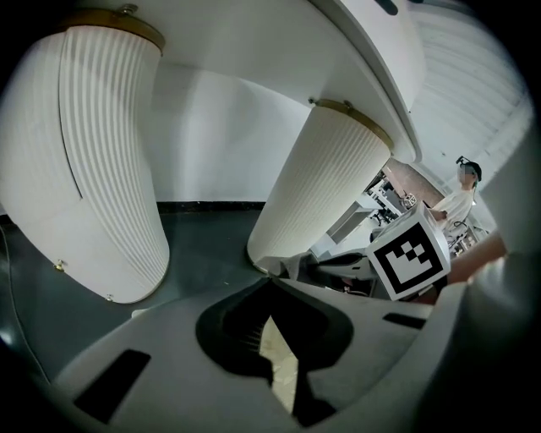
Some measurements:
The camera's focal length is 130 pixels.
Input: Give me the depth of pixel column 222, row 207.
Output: 81.6cm
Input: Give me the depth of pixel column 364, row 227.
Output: 265.9cm
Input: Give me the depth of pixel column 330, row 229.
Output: 105.6cm
